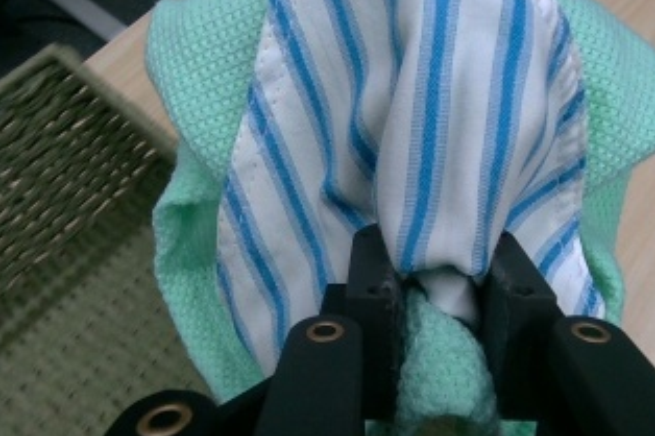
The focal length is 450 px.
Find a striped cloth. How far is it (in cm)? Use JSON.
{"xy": [414, 126], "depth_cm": 8.3}
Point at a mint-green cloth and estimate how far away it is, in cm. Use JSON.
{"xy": [645, 97], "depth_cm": 11.0}
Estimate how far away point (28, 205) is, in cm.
28.3
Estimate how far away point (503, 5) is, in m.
0.083
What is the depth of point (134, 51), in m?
0.393
